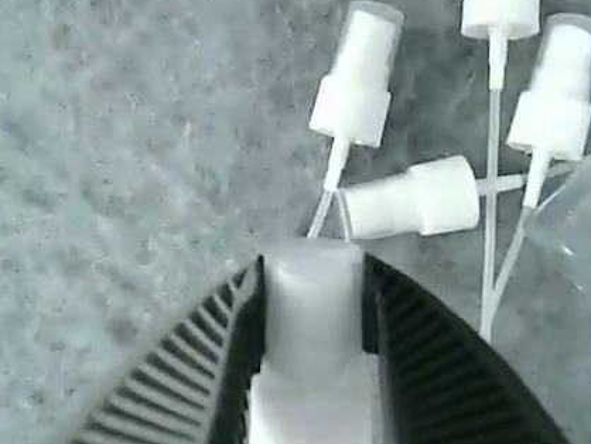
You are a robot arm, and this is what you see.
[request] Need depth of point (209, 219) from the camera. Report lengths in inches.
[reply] Point (209, 219) sits about 8.2 in away.
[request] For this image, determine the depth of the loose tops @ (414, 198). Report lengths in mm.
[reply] About 180 mm from the camera.
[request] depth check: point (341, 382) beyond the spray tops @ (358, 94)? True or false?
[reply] False
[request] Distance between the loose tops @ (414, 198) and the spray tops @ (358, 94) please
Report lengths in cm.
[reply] The distance is about 3.4 cm.
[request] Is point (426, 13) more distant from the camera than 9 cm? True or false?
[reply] True
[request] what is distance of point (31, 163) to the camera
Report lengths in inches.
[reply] I'd estimate 8.6 in.
